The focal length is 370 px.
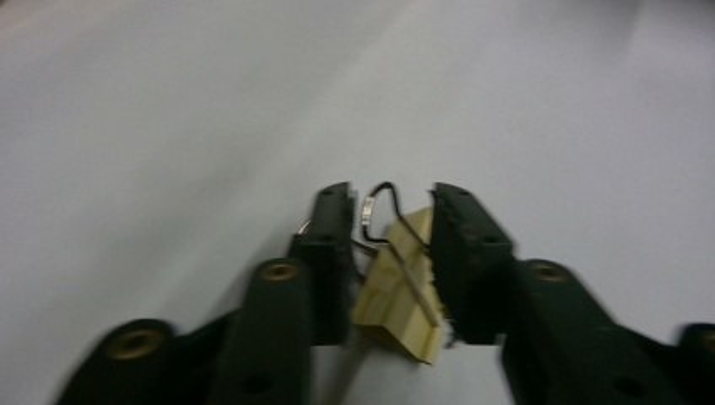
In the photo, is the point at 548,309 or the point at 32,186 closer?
the point at 548,309

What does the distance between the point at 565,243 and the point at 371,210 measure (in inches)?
3.31

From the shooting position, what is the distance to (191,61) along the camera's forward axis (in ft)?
0.510

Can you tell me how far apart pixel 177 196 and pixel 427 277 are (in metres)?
0.090

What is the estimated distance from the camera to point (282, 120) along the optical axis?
15.1 cm

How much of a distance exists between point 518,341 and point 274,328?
4.3 centimetres

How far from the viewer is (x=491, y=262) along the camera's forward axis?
72 mm

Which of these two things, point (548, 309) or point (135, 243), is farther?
point (135, 243)

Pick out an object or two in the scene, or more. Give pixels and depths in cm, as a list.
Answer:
- gold binder clip (403,292): 11.4 cm

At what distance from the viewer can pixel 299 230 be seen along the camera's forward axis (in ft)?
0.425

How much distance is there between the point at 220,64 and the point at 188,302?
0.333 feet

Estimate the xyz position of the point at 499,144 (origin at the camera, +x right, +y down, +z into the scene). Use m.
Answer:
(0.066, -0.027, 0.170)

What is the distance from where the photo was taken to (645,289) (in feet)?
0.493

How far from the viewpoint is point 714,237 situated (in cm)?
17.1

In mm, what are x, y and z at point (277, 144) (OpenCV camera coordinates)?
(-32, -23, 145)

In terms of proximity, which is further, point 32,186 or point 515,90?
point 515,90

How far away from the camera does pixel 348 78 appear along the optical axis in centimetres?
16.9

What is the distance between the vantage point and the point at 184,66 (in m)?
0.153
